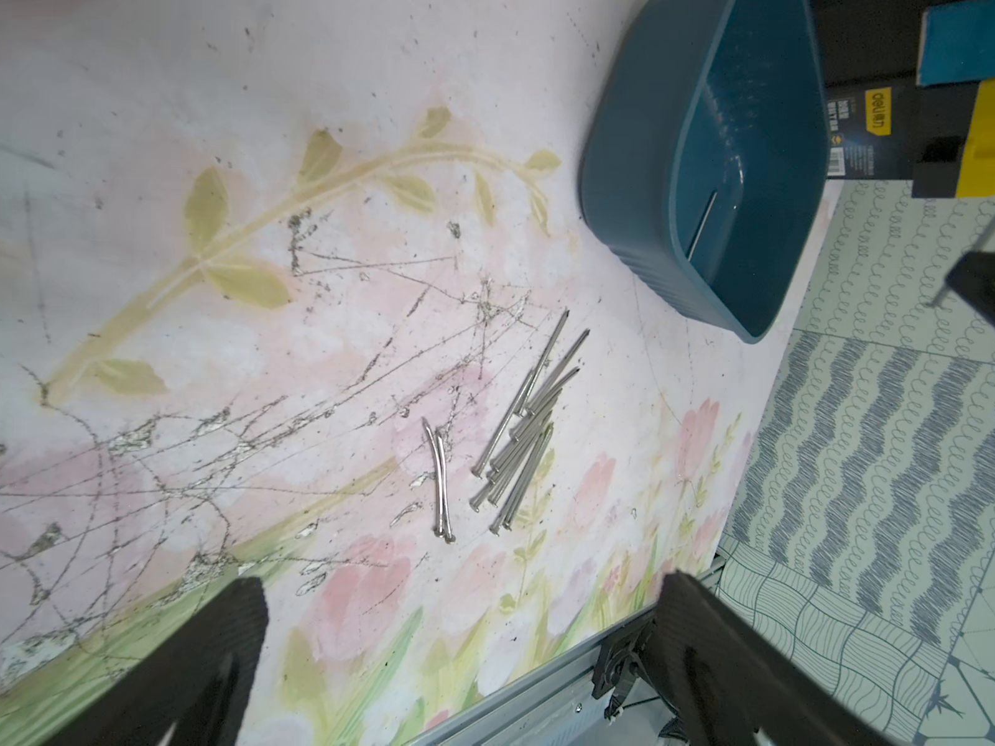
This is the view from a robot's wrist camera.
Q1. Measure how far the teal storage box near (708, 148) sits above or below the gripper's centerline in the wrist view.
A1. Go 0.080 m up.

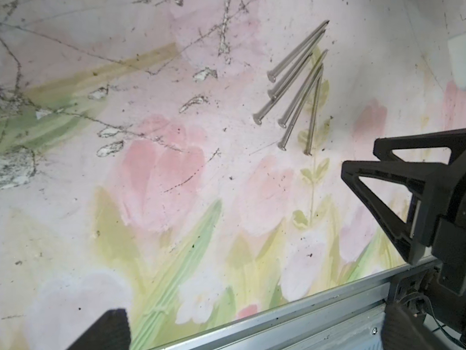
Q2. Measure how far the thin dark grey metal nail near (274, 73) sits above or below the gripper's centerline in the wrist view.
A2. Go 0.034 m up.

